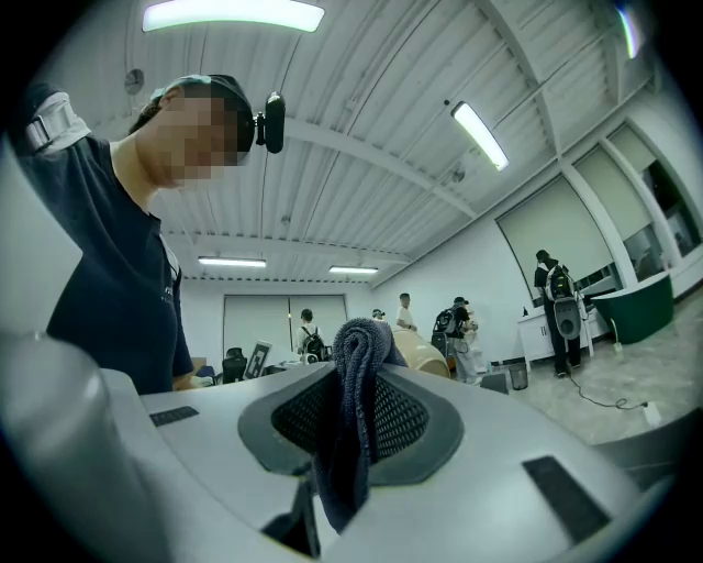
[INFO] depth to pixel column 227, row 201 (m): 1.8
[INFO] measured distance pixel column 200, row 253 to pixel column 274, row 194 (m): 2.1
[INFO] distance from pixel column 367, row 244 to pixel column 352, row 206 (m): 1.2
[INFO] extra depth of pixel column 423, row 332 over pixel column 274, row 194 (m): 2.0
